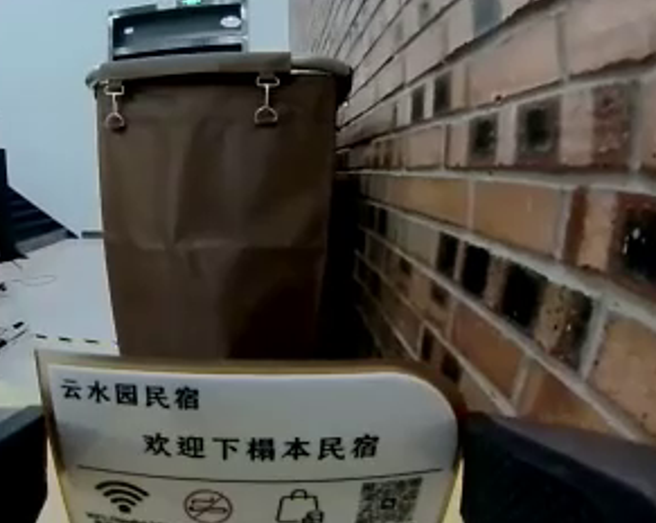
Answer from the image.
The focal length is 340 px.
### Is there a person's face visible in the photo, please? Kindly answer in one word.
No

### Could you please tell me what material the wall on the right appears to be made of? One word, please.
Brick

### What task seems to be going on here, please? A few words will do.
Holding or placing a sign

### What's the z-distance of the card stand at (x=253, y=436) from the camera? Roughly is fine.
8 cm.

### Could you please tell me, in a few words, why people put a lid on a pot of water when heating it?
To boil it faster

